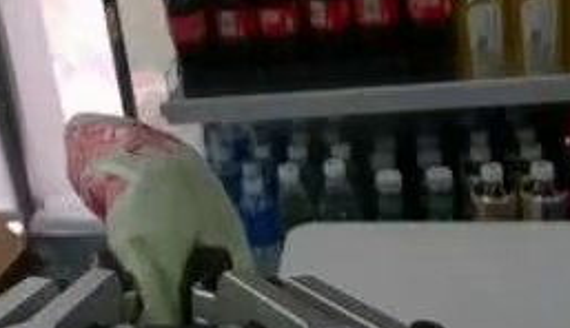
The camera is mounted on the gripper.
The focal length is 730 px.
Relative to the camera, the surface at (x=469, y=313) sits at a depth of 53.5 centimeters.
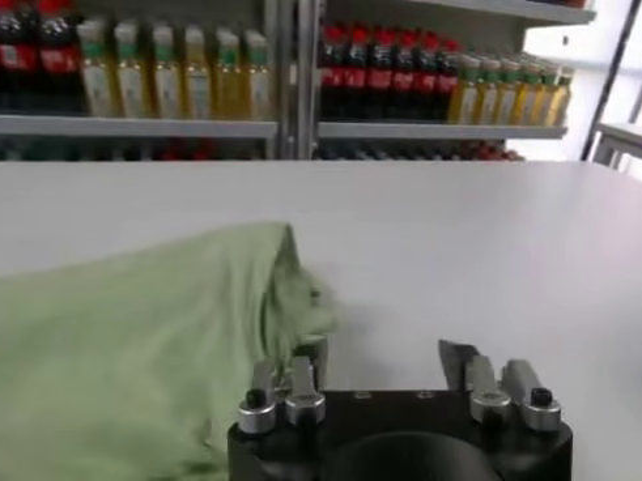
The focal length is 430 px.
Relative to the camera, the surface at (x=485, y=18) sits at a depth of 149.9 centimeters.
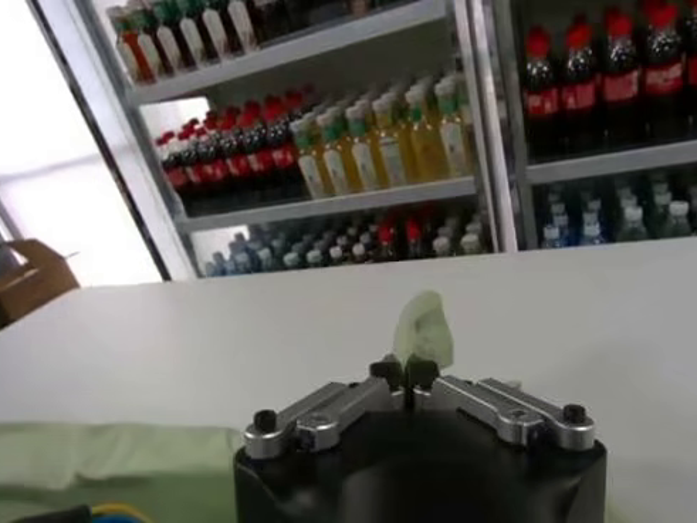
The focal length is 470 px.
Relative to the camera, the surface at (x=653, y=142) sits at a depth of 84.0 centimeters.
